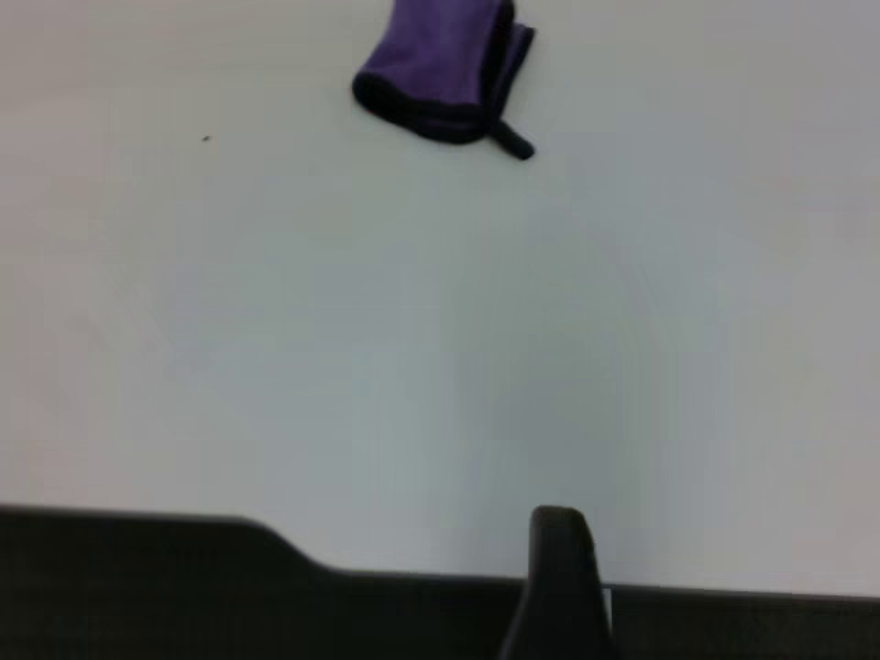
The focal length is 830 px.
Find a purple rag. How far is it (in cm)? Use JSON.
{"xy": [437, 70], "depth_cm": 56.3}
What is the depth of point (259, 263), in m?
0.53
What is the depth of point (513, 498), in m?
0.47
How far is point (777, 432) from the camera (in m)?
0.49
